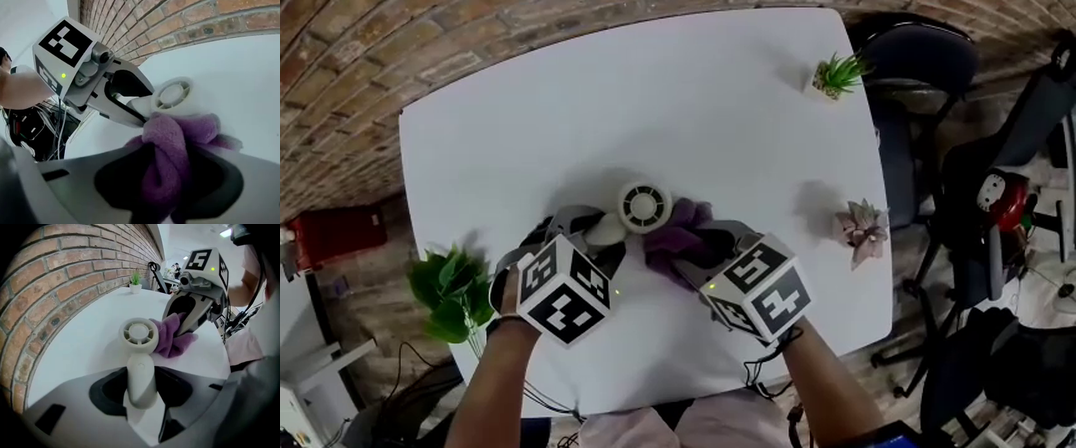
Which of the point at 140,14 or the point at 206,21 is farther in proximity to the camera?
the point at 140,14

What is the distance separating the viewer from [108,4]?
0.427m

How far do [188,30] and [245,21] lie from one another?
188mm

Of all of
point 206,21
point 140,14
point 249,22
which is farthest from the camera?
point 140,14

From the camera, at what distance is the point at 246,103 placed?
0.273 feet

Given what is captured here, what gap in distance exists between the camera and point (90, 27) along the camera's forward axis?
869mm

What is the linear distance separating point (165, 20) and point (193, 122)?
0.398 m

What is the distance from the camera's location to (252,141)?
0.063 meters

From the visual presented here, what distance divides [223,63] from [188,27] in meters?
0.218

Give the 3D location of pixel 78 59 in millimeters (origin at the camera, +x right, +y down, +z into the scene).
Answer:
(-78, -59, 114)

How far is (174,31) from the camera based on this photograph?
0.299 m

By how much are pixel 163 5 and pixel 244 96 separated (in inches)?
15.27

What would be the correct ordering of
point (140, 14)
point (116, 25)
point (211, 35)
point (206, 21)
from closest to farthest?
1. point (206, 21)
2. point (211, 35)
3. point (140, 14)
4. point (116, 25)

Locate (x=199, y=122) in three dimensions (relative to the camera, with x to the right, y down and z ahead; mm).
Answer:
(61, 13, 98)

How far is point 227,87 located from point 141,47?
56.0 centimetres

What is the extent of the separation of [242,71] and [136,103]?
18.6 centimetres

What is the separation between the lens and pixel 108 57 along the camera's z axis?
0.150 m

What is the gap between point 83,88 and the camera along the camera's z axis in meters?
0.142

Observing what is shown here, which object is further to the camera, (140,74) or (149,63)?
(149,63)

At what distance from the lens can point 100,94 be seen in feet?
0.501

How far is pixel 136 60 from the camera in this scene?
71.6 centimetres

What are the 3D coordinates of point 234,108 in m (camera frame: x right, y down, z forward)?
(0.112, 0.001, 0.093)

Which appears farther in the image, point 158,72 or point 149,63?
point 149,63
